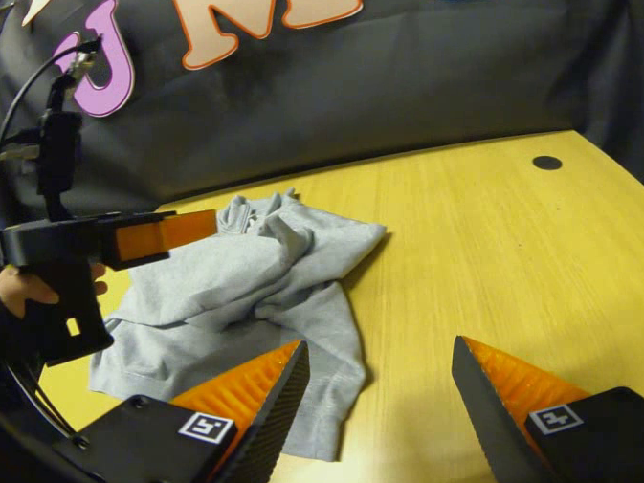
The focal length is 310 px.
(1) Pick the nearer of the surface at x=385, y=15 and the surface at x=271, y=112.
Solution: the surface at x=385, y=15
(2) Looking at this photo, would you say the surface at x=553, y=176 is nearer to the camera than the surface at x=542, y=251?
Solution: no
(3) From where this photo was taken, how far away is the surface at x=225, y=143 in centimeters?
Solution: about 65.6 centimeters
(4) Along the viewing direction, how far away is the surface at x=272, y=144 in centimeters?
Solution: about 65.0 centimeters
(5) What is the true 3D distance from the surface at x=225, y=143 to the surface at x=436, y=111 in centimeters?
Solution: about 47.6 centimeters
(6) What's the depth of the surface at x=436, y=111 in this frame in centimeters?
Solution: about 53.9 centimeters
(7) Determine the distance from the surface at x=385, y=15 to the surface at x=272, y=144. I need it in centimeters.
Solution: about 39.5 centimeters
